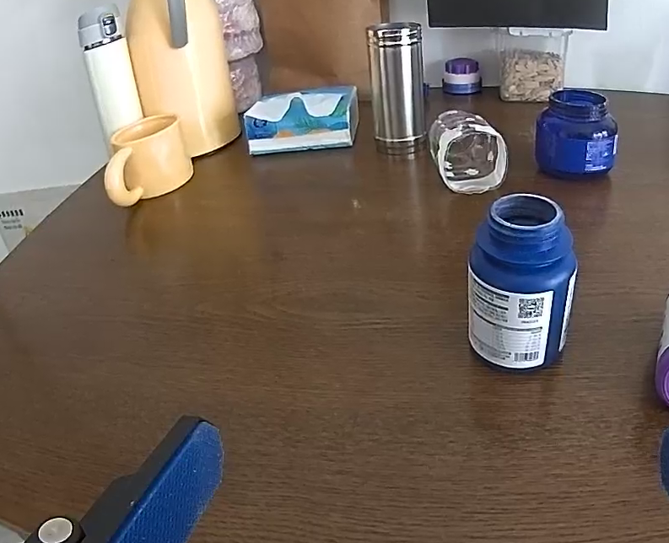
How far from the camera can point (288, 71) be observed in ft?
2.66

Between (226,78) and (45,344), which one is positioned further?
(226,78)

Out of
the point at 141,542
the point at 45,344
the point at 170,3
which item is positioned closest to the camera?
the point at 141,542

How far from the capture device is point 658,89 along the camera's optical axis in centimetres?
71.3

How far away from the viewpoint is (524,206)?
0.27 metres

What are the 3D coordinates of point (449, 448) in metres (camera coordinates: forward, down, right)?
(0.264, 0.096, 0.059)

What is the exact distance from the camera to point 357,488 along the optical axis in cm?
25.5

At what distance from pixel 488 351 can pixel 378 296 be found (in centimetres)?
10.6

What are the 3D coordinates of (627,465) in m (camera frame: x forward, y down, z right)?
(0.228, 0.105, 0.150)

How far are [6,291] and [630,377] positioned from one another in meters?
0.57

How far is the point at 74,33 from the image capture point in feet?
2.97

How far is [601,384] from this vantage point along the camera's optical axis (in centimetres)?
27.5

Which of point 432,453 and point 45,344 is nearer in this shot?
point 432,453

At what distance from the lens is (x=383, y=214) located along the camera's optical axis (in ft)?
1.56

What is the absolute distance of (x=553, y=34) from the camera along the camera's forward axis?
0.62 meters

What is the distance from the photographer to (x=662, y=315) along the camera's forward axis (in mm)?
310

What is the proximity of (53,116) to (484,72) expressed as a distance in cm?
93.3

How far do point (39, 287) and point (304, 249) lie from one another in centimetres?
28.4

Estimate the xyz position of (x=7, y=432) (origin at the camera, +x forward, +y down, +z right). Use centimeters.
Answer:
(31.8, 11.6, -25.0)

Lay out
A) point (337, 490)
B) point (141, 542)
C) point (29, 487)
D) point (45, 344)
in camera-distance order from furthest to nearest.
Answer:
point (45, 344), point (29, 487), point (337, 490), point (141, 542)

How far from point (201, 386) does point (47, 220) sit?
0.42 metres

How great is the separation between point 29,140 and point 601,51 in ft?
4.08

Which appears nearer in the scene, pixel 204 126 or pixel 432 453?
pixel 432 453
